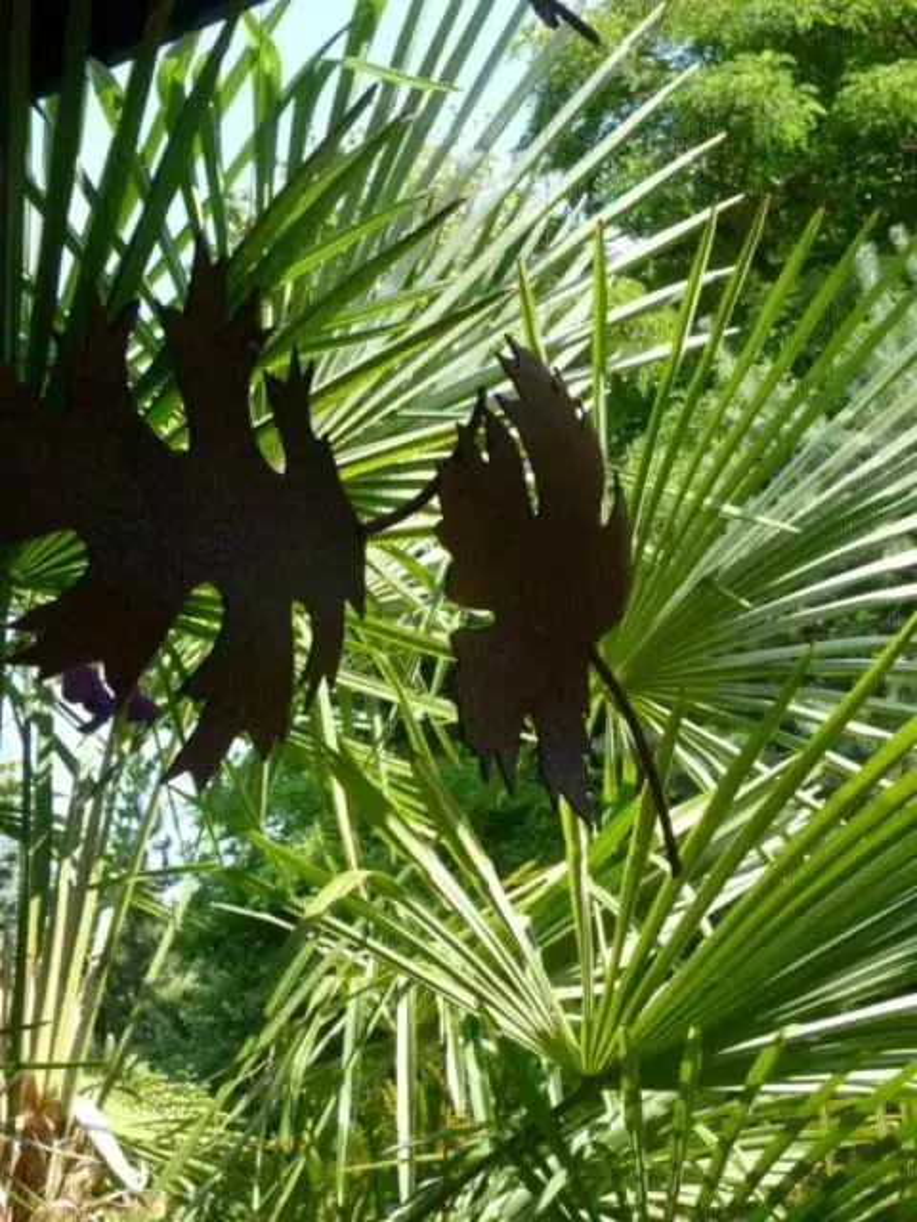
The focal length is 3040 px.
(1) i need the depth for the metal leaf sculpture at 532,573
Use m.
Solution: Around 1.019m.
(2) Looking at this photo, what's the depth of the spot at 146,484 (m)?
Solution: I'd estimate 0.945m.
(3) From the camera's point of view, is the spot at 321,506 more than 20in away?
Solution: yes
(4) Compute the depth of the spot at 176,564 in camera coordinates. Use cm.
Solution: It's about 94.4cm away.
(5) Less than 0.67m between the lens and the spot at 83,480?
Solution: no
